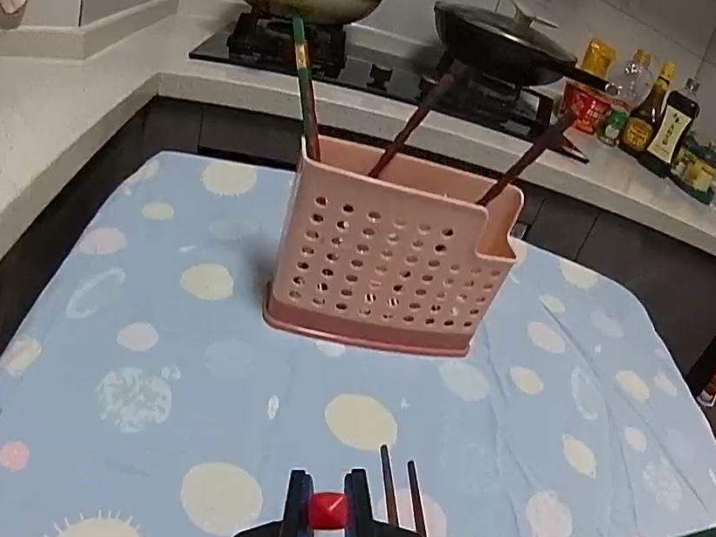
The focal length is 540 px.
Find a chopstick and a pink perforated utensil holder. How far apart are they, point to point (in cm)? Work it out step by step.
Chopstick: at (445, 87), depth ≈ 37.1 cm
Pink perforated utensil holder: at (396, 260), depth ≈ 39.2 cm
Offset in the image plane ≈ 14.0 cm
Depth offset = 39.2 - 37.1 = 2.1 cm
Total distance = √(offset in the image plane² + depth offset²) = √(14.0² + 2.1²) = 14.2 cm
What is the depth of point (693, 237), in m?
0.884
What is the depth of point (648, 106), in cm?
108.6
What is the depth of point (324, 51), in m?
0.947
